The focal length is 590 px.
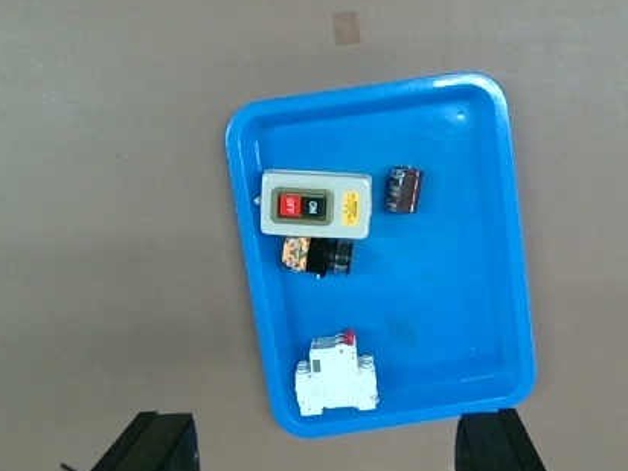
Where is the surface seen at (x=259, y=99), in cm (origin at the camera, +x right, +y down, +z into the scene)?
(-5.1, -13.0, 56.6)

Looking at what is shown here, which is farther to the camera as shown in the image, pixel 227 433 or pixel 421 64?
pixel 227 433

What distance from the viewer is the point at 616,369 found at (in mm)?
592

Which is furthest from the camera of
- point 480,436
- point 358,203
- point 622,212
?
point 622,212

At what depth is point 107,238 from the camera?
0.598 meters

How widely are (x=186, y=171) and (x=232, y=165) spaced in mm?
57

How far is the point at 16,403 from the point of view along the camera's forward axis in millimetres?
634

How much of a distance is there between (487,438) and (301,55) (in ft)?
1.463

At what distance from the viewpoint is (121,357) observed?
619 millimetres

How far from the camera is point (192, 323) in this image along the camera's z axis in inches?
23.95

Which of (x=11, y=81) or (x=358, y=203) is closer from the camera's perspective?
(x=358, y=203)

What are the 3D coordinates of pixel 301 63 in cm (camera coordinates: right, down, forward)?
(-1.2, -16.3, 55.8)

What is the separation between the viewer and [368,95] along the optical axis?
53.7 cm

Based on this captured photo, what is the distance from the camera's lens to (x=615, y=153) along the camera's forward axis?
55.4 centimetres

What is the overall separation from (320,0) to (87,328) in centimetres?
39.6

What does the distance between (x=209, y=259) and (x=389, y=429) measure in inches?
10.04

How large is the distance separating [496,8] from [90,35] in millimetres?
382

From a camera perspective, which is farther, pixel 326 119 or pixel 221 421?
pixel 221 421

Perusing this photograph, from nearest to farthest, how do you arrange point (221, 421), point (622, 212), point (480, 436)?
point (480, 436) → point (622, 212) → point (221, 421)

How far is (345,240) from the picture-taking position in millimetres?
554

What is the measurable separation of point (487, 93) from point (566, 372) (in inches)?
11.81

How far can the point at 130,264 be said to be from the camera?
0.601 metres

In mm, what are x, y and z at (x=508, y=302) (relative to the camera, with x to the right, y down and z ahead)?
(190, 65, 565)
